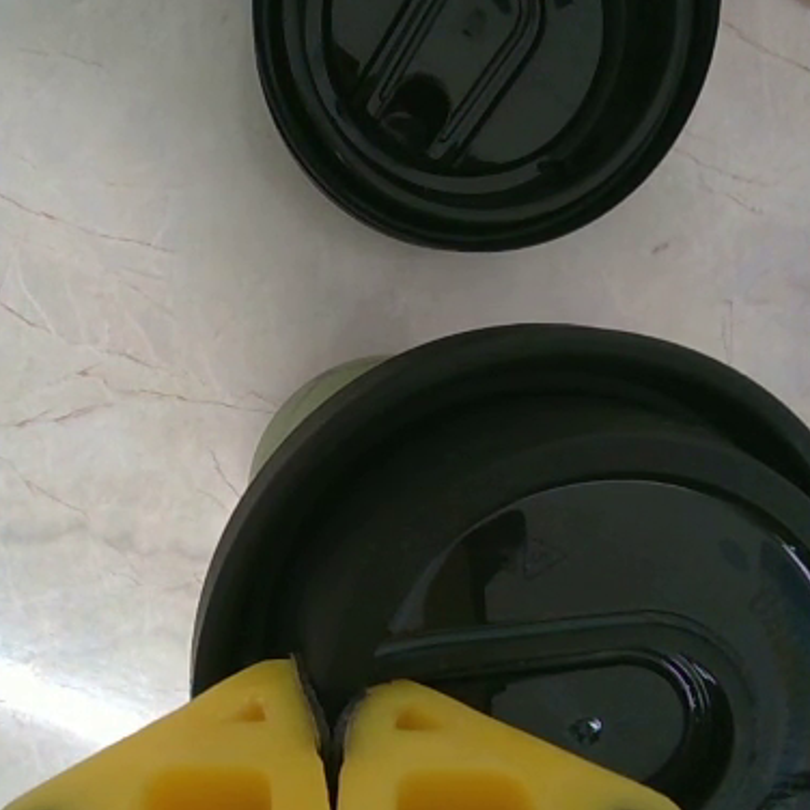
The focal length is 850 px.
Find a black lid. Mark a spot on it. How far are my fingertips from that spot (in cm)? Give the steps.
Where the fingertips would meet: at (337, 723), depth ≈ 9.3 cm
Black lid: at (483, 54), depth ≈ 17.7 cm
Forward = object depth − fingertip depth = 17.7 − 9.3 = 8.4 cm
Right of the fingertips ≈ 3.1 cm
Down from the fingertips ≈ -10.8 cm
Distance = √(forward² + right² + down²) = √(8.4² + 3.1² + (-10.8)²) = 14.0 cm
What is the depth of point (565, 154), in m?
0.178
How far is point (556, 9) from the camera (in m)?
0.176
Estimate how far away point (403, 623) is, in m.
0.086
